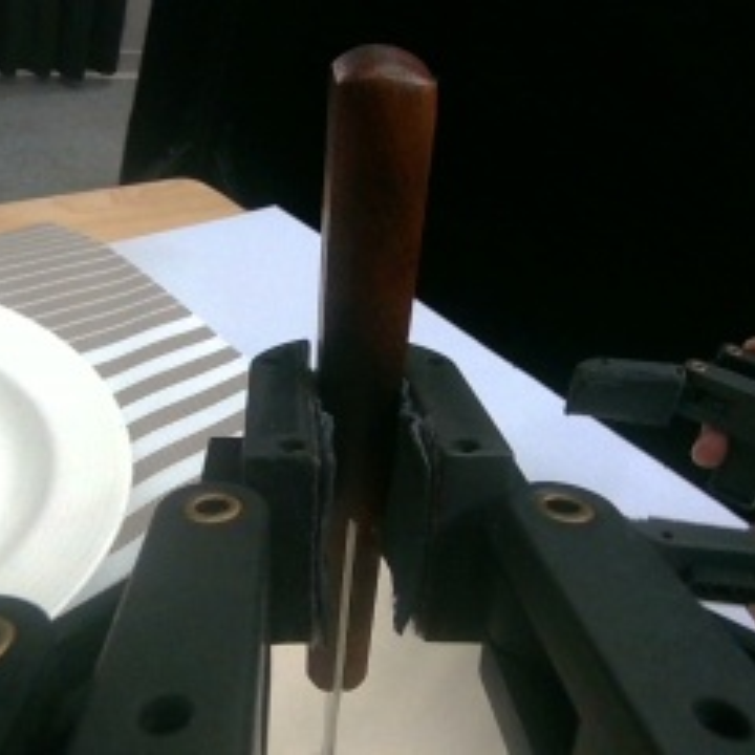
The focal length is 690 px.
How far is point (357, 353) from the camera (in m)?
0.086
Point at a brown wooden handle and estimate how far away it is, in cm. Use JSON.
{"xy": [382, 86], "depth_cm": 7.3}
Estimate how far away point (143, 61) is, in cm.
141.6
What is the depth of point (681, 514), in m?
0.447
